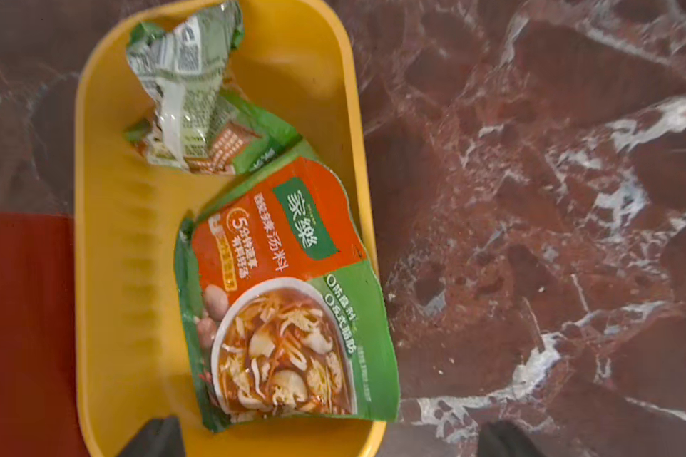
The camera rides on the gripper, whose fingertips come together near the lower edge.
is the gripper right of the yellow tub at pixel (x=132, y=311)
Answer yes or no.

yes

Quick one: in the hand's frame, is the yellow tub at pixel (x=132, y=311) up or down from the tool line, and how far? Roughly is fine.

down by 11 cm

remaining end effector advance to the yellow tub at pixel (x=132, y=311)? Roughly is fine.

roughly 16 cm

